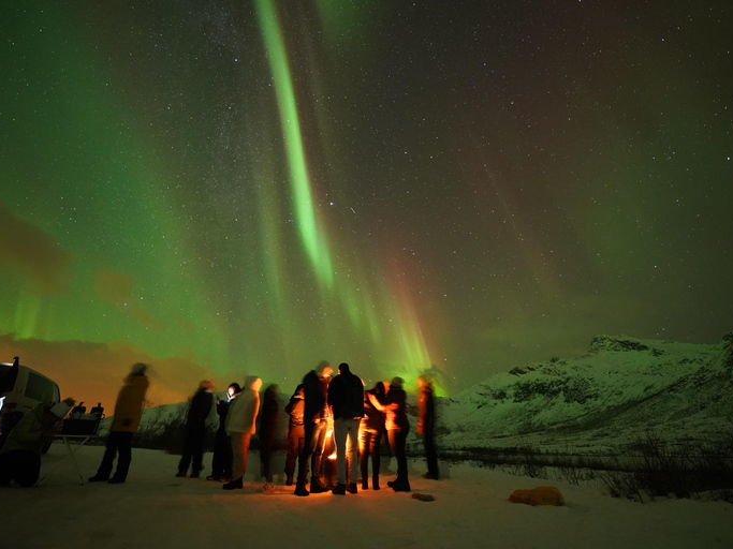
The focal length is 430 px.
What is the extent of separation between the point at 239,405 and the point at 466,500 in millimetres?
4169

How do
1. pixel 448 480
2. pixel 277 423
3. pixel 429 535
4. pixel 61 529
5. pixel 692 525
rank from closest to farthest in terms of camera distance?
pixel 61 529
pixel 429 535
pixel 692 525
pixel 277 423
pixel 448 480

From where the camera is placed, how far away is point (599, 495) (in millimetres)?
8822

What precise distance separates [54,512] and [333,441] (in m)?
4.10

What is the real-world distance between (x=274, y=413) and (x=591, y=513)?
18.0 ft

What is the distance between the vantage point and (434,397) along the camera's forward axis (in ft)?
31.7

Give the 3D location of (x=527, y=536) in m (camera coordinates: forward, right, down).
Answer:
(4.98, 1.85, 3.06)

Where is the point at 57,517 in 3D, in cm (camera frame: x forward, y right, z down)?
(437, -318, 253)

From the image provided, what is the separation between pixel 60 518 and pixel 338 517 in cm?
300

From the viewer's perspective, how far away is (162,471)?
1020 cm

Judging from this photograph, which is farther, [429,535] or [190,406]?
[190,406]

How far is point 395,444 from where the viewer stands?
7.98 meters

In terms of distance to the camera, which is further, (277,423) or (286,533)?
(277,423)

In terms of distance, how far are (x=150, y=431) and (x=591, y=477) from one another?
23.6 meters

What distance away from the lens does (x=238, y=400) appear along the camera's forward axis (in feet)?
24.7

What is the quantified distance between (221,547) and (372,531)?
1733 millimetres

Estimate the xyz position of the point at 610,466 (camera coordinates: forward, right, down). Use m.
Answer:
(25.82, 14.49, 11.66)

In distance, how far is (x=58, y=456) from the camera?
11.8m

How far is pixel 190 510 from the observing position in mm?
5101

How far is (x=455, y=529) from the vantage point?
5.14 meters

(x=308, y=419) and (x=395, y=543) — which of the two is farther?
(x=308, y=419)

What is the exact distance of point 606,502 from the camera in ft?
25.6

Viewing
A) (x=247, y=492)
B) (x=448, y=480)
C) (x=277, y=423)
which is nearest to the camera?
(x=247, y=492)
